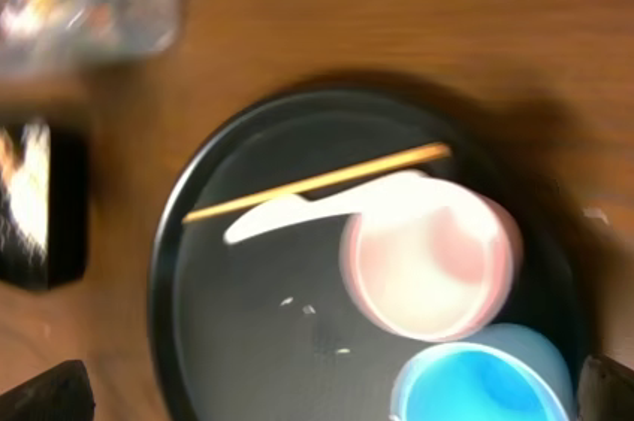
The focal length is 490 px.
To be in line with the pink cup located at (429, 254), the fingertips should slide 2in right.
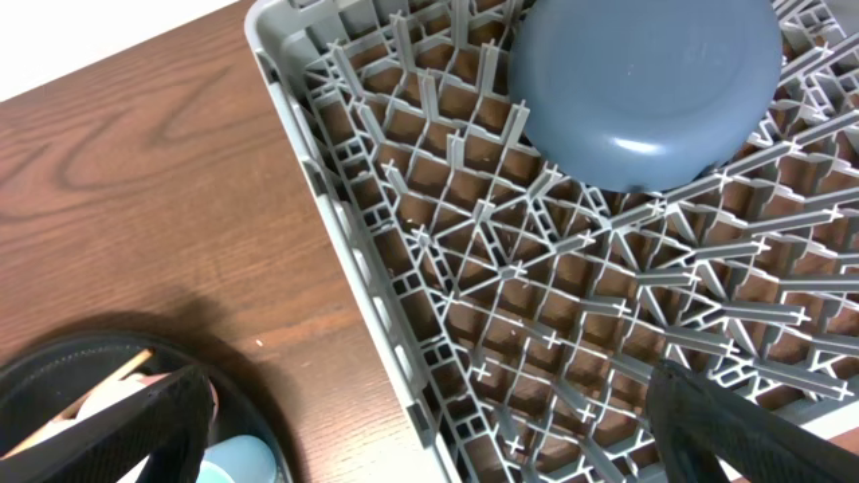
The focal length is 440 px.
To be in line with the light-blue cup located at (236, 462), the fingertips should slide 6in left.
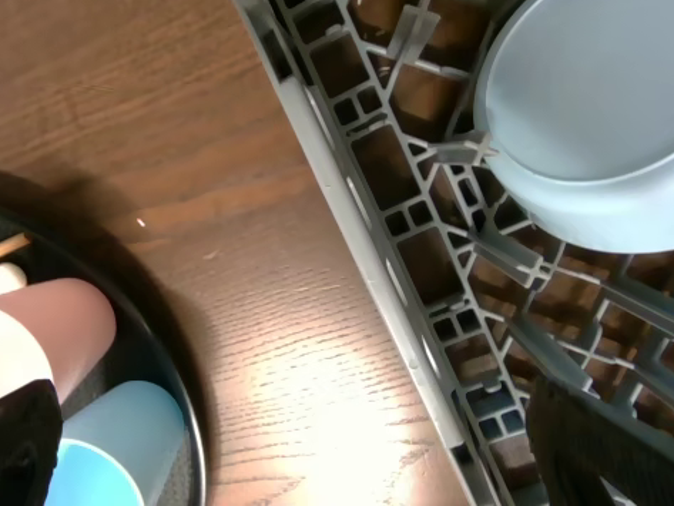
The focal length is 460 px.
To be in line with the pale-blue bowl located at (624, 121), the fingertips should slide 4in right.
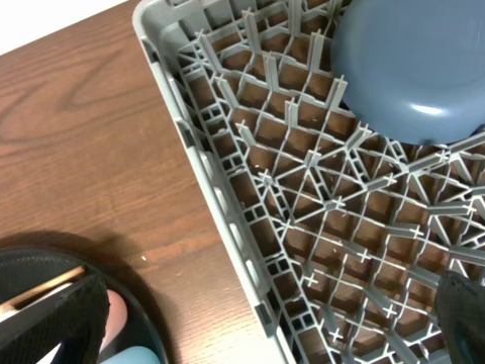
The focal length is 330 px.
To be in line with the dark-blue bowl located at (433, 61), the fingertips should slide 6in right.
